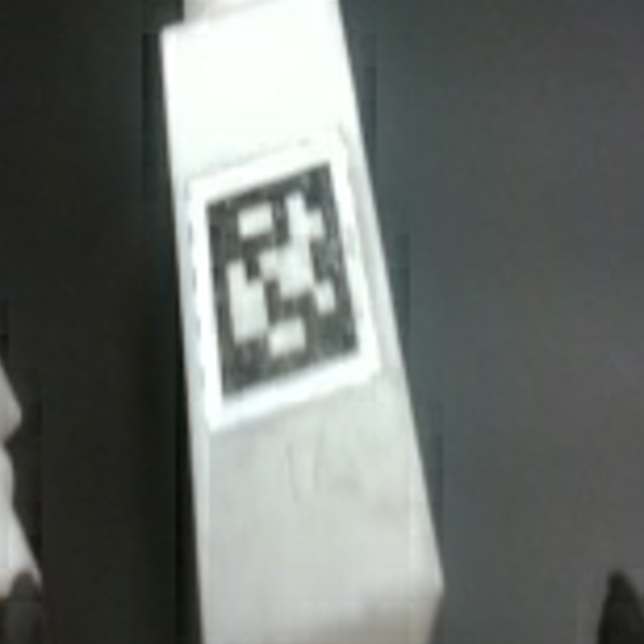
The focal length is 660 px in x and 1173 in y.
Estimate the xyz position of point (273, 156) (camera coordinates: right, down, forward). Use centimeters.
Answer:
(-0.7, -1.4, 10.2)

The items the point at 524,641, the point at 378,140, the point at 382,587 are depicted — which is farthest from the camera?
the point at 378,140

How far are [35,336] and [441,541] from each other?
81 mm

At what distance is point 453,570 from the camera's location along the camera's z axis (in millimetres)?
114

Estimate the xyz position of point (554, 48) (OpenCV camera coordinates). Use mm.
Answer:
(50, -33, 145)

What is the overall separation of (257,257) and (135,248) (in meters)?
0.047

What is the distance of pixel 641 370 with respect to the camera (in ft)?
0.405

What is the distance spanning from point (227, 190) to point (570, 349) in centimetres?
6.6

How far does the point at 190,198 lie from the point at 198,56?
0.054ft

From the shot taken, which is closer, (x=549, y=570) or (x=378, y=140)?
(x=549, y=570)

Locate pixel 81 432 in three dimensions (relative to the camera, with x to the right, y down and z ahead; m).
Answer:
(-0.046, 0.012, 0.123)

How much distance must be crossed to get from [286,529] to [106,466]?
5.0 centimetres

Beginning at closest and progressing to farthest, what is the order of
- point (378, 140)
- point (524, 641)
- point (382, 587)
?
1. point (382, 587)
2. point (524, 641)
3. point (378, 140)

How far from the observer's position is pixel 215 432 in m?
0.089

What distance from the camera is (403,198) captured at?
13.6cm

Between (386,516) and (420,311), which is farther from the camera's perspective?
(420,311)

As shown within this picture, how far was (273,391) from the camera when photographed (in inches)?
3.58

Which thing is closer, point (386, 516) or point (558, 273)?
point (386, 516)

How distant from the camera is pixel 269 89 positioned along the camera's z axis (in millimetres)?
106

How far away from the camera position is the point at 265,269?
0.317ft

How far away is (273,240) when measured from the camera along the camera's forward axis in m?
0.098

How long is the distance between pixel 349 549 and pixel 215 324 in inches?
1.05

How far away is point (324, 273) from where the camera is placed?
96mm
